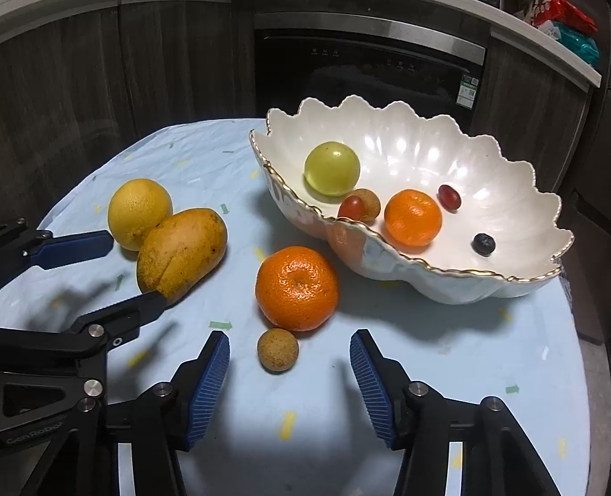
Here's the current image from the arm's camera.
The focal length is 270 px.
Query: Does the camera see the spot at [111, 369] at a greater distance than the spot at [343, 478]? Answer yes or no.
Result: yes
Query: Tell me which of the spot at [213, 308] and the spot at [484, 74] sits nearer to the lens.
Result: The spot at [213, 308] is nearer.
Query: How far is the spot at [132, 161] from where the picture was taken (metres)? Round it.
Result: 0.29 metres or so.
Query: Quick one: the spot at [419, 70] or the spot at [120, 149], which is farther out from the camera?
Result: The spot at [419, 70] is the farther one.
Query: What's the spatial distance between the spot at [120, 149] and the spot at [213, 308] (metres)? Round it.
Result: They're about 0.43 metres apart.
